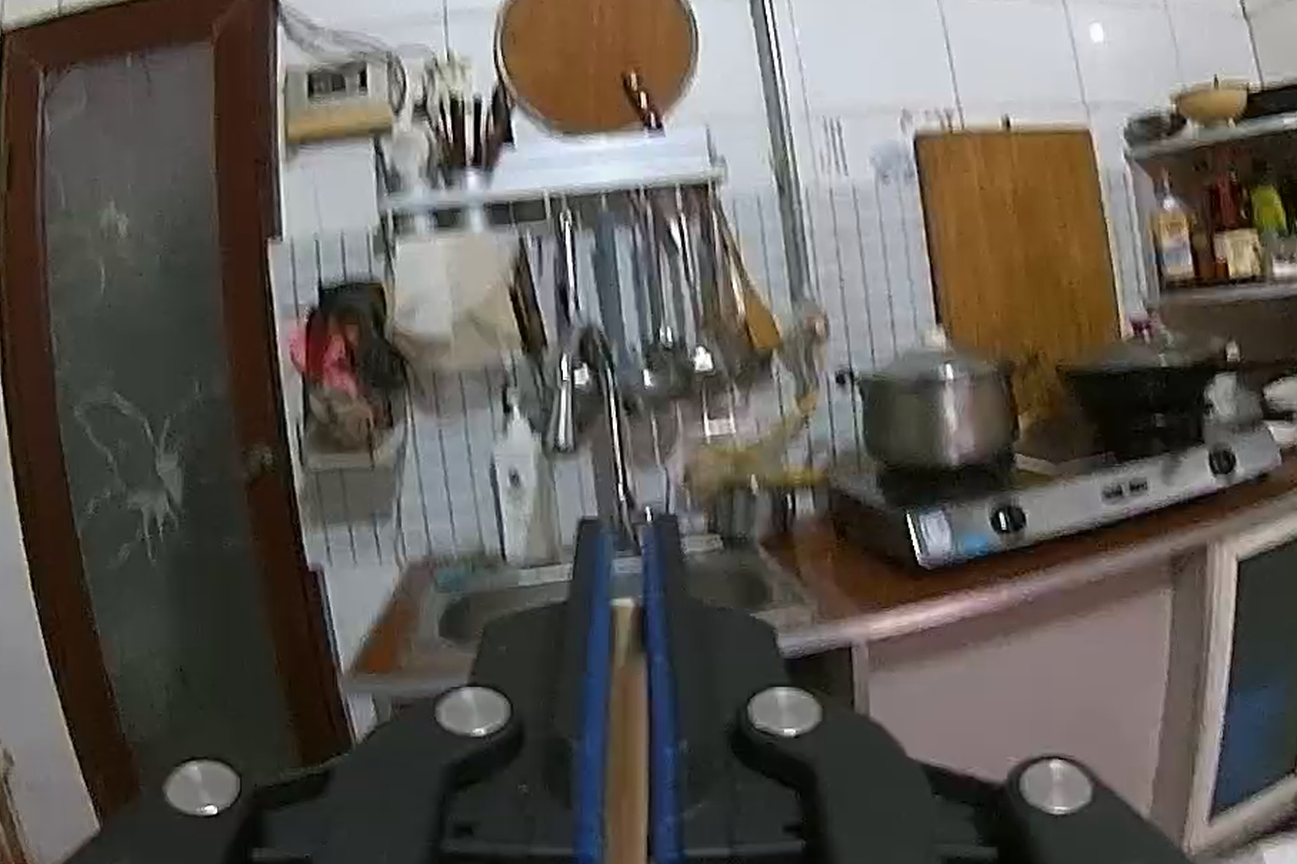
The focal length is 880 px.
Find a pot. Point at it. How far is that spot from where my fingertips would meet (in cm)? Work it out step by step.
Where the fingertips would meet: at (628, 553), depth ≈ 12.9 cm
Pot: at (940, 407), depth ≈ 120.1 cm
Ahead = object depth − fingertip depth = 120.1 − 12.9 = 107.2 cm
Right of the fingertips ≈ 45.7 cm
Down from the fingertips ≈ 10.2 cm
Distance = √(ahead² + right² + down²) = √(107.2² + 45.7² + 10.2²) = 117.0 cm
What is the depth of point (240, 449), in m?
1.497
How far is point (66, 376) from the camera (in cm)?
147.4
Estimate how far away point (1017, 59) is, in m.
1.658
